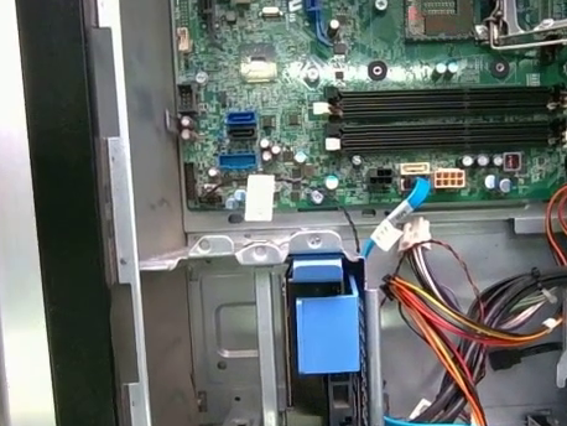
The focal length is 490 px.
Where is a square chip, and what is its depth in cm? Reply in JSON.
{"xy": [441, 6], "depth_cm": 29.3}
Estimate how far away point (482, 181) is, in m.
0.303
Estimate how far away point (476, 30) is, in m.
0.294
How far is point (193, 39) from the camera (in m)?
0.289
